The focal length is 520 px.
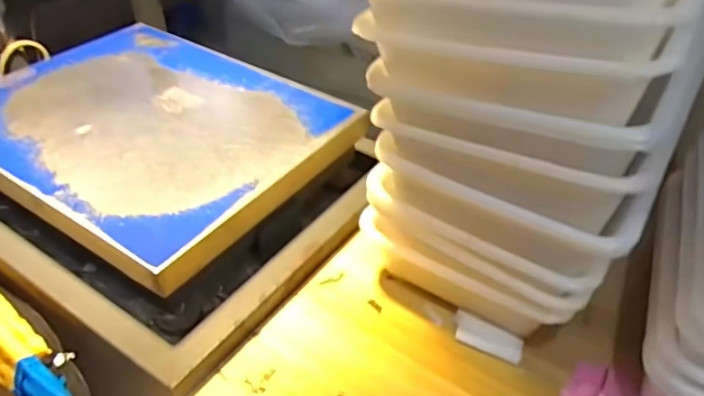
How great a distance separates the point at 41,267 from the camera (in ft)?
2.139

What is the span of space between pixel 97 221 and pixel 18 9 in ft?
1.698

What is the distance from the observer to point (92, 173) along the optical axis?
2.043ft

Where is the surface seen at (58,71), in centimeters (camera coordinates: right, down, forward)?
(-45.3, -19.2, 83.2)

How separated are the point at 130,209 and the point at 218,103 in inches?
9.62

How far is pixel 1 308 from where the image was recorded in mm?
662

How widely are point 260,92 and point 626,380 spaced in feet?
2.061

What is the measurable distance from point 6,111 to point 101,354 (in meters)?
0.363

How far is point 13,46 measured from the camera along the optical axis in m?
0.873

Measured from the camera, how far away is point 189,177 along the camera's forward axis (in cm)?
64.4

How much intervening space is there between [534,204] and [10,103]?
0.695 metres

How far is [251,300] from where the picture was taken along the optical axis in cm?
61.7

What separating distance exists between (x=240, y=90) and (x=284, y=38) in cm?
113.3

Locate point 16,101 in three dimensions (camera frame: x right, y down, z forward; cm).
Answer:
(-46.4, -13.1, 74.4)

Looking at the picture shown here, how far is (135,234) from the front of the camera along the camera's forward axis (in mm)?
569

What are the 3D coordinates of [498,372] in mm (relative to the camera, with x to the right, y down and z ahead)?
(171, 204, 594)

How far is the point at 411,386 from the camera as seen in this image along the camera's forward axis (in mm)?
582

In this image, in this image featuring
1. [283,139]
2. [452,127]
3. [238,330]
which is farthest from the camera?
[283,139]

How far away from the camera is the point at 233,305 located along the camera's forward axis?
2.009 feet

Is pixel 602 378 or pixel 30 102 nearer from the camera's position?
pixel 602 378

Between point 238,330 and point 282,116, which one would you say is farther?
point 282,116

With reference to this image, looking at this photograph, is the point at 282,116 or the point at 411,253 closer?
the point at 411,253

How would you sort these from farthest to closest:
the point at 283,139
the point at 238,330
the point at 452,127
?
the point at 283,139, the point at 238,330, the point at 452,127
